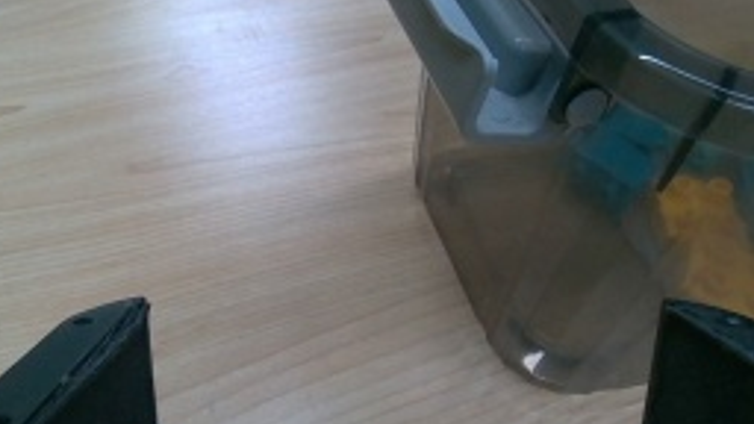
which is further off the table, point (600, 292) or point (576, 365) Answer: point (600, 292)
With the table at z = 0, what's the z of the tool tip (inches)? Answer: 3.5
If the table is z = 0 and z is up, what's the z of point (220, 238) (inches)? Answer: 0.0
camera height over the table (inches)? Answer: 7.2
